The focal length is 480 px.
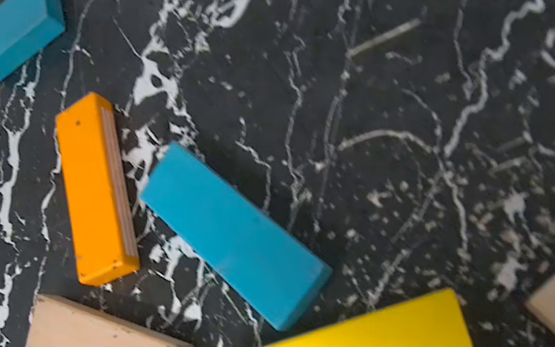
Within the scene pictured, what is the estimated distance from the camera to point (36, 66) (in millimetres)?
294

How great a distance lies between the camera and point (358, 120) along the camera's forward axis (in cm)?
20.6

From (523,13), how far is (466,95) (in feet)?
0.103

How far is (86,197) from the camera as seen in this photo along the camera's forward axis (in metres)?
0.232

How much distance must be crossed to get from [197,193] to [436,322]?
107 mm

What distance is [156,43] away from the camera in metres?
0.260

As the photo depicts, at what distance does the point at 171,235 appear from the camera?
0.226m

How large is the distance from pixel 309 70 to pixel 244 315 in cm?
10.2

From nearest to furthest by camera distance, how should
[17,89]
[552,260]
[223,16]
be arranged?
[552,260]
[223,16]
[17,89]

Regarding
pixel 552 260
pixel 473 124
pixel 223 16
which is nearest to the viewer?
pixel 552 260

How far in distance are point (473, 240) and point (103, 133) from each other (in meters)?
0.175

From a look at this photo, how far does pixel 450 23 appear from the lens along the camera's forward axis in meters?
0.203

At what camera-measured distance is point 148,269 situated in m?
0.225

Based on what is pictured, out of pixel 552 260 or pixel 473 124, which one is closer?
pixel 552 260

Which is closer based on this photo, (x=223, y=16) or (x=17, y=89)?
(x=223, y=16)

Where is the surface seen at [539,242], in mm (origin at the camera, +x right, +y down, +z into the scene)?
(87, 23, 169)

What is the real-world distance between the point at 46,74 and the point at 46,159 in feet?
0.161

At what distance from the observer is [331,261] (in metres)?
0.193

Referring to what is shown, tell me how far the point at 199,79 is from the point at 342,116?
7.6cm

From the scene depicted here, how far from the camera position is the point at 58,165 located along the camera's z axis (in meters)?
0.266

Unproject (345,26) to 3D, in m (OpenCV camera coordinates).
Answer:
(0.027, -0.054, 0.220)

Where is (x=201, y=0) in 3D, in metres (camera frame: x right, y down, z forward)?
(-0.040, -0.077, 0.256)

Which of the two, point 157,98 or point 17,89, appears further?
point 17,89
